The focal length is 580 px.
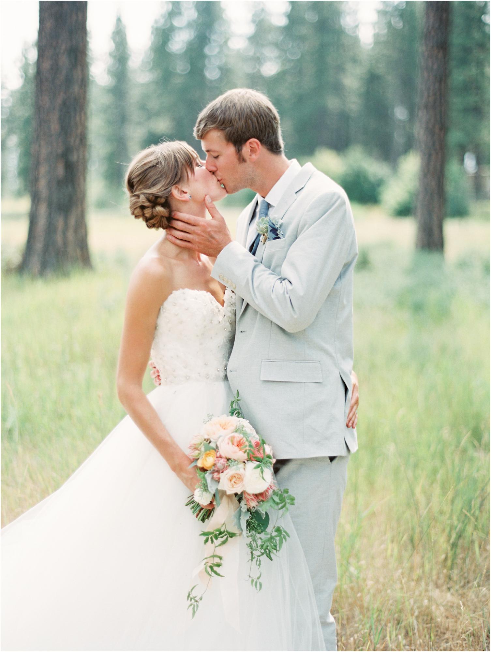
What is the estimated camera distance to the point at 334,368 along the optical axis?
2479mm

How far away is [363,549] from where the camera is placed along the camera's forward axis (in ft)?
11.9

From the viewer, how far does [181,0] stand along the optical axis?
41.3m

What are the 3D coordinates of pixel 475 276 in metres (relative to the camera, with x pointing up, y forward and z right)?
(0.87, 10.16, 4.05)

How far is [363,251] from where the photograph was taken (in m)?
12.1

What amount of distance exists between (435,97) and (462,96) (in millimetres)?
22298

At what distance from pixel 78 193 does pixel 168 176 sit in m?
5.99

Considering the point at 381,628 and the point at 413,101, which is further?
the point at 413,101

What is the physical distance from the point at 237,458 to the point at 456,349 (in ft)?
16.9

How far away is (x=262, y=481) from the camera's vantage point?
211 centimetres

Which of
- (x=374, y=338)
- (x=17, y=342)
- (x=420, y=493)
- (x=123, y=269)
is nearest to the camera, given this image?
(x=420, y=493)

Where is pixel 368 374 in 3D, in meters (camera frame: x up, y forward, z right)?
(-0.50, 6.00, 1.28)

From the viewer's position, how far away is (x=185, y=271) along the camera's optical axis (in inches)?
102

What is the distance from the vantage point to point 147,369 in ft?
18.4

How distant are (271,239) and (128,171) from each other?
0.73m

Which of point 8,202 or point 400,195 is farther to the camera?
point 8,202

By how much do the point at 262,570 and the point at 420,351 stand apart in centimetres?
470

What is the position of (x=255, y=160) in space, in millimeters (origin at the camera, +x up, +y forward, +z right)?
(764, 2662, 47)

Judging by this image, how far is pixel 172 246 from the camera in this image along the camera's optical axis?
8.53ft

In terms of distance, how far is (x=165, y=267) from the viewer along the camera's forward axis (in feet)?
8.17

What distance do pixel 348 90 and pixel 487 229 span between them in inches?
1041

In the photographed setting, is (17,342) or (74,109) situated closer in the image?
(17,342)

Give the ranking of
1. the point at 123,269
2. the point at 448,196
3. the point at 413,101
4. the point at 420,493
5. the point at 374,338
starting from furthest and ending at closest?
the point at 413,101
the point at 448,196
the point at 123,269
the point at 374,338
the point at 420,493
